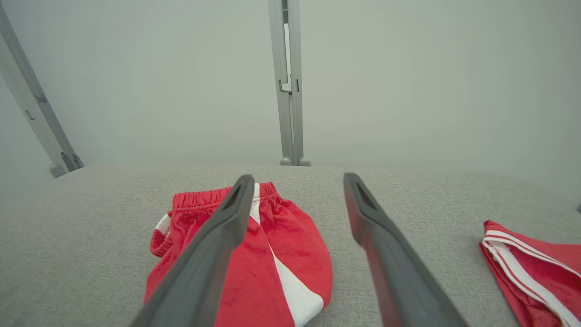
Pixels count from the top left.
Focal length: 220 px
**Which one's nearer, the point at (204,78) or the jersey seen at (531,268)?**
the jersey seen at (531,268)

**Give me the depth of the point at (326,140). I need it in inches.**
29.0 in

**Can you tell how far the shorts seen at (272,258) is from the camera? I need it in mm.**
196 mm

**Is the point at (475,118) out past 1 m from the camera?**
no

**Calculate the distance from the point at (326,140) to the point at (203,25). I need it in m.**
0.504 m

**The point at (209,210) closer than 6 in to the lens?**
no

